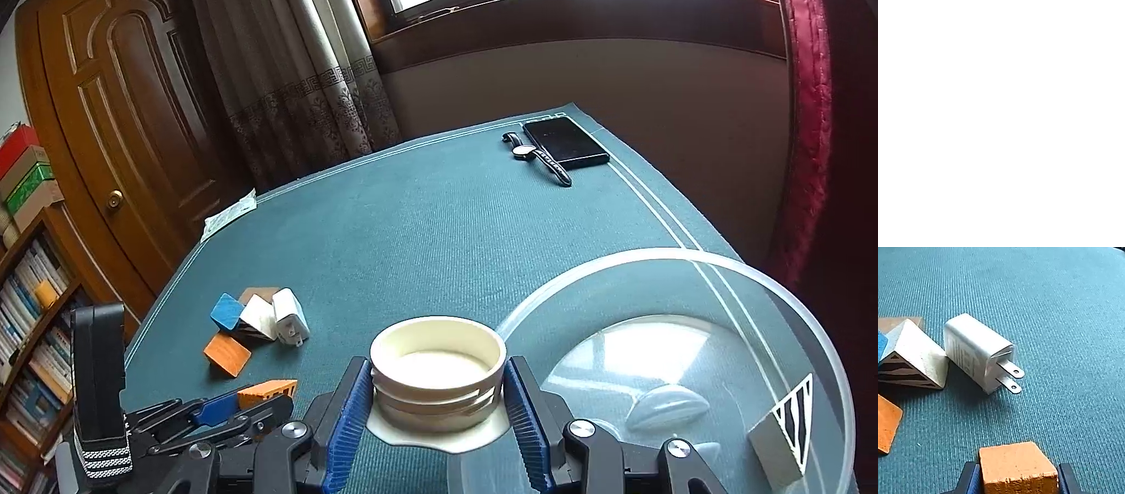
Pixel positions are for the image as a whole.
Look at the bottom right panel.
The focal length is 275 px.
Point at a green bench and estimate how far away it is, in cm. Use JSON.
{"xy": [1105, 346], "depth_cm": 20.0}
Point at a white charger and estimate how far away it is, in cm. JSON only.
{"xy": [981, 353], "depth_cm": 14.5}
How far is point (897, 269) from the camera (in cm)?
26.3
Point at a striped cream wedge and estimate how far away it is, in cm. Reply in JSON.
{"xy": [915, 362], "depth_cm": 14.8}
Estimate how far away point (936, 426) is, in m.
0.148
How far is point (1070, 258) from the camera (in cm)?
30.0
